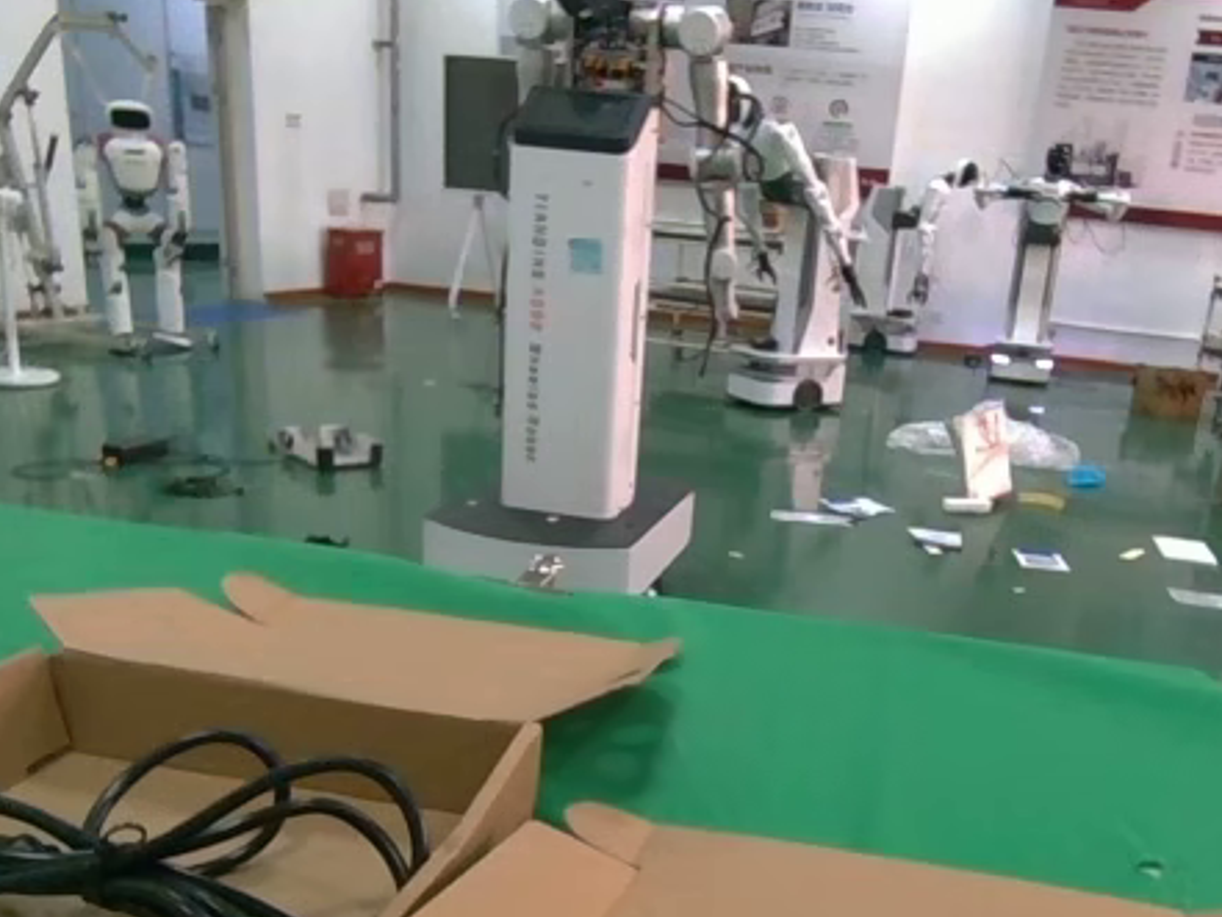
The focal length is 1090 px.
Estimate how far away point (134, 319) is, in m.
5.516
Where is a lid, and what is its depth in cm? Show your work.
Position in the image: (311, 644)
Edge pixels: (40, 596), (618, 687)
Size in pixels = √((618 - 40)² + (687 - 596)²) = 585 px
Real size ≈ 31.3 cm
Distance = focal length · real size / size in pixels = 1090 · 31.3 / 585 = 58.3 cm
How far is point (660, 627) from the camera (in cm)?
74.8
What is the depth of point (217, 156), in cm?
620.7
